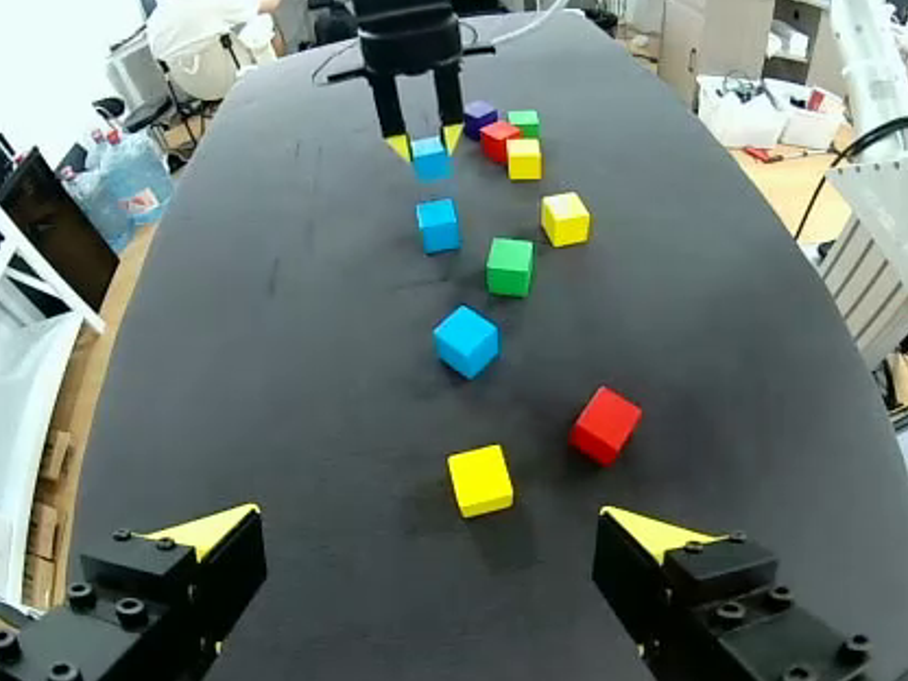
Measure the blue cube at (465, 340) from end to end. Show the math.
True size ≈ 4.0 cm
Opposite edges: (444, 319), (487, 362)
Size in the image = √((487 - 444)² + (362 - 319)²) = 61 px
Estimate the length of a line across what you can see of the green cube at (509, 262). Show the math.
True size ≈ 4.2 cm
Opposite edges: (507, 295), (511, 239)
Size in the image = √((511 - 507)² + (295 - 239)²) = 56 px
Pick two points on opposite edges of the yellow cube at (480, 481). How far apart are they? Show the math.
True size ≈ 3.5 cm
Opposite edges: (473, 449), (488, 511)
Size in the image = √((488 - 473)² + (511 - 449)²) = 64 px
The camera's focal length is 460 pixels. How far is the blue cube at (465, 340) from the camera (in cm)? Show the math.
Depth = focal length × true size / size in the image = 460 × 4.0 / 61 = 30.2 cm
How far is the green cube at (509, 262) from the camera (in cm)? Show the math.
Depth = focal length × true size / size in the image = 460 × 4.2 / 56 = 34.5 cm
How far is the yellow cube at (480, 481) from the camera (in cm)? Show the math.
Depth = focal length × true size / size in the image = 460 × 3.5 / 64 = 25.2 cm
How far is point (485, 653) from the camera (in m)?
0.212
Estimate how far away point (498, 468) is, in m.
0.245
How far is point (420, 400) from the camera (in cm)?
30.7
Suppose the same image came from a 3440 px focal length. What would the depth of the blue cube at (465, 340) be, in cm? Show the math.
Depth = focal length × true size / size in the image = 3440 × 4.0 / 61 = 225.6 cm
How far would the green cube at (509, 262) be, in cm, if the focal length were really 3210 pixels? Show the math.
Depth = focal length × true size / size in the image = 3210 × 4.2 / 56 = 240.8 cm
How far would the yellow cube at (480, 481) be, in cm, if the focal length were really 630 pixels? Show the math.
Depth = focal length × true size / size in the image = 630 × 3.5 / 64 = 34.5 cm
